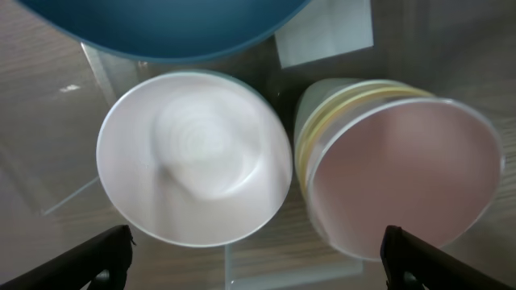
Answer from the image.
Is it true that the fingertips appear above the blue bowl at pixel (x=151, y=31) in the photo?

No.

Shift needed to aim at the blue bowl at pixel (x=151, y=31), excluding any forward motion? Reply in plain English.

To center the blue bowl at pixel (x=151, y=31) on the tool axis, the gripper moves 0.073 metres left and 0.064 metres up.

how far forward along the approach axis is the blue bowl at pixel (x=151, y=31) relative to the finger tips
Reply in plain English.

Ignoring sideways offset, the blue bowl at pixel (x=151, y=31) is ahead of the fingertips along the gripper's pointing direction by 0.122 metres.

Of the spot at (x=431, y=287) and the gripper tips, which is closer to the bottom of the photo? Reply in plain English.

The spot at (x=431, y=287) is closer to the bottom edge than the gripper tips.

